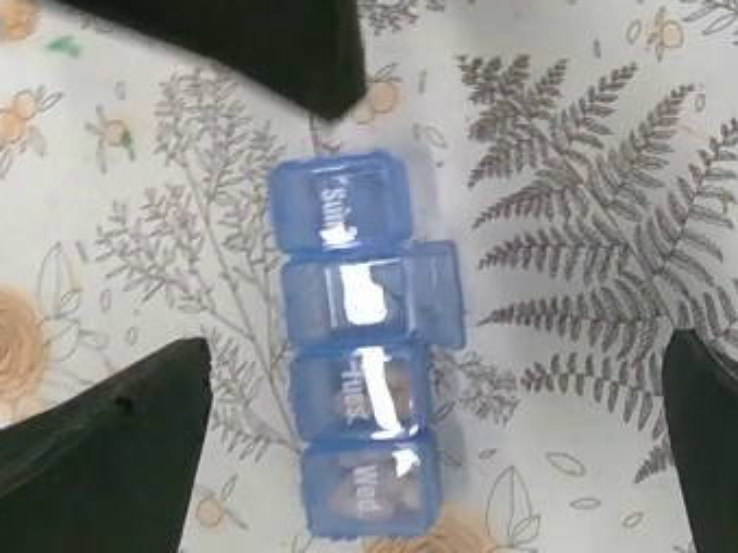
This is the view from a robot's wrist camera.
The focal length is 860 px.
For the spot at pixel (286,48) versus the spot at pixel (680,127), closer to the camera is the spot at pixel (286,48).
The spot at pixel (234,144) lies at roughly 28.6 centimetres from the camera.
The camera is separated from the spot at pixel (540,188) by 25.9 centimetres.
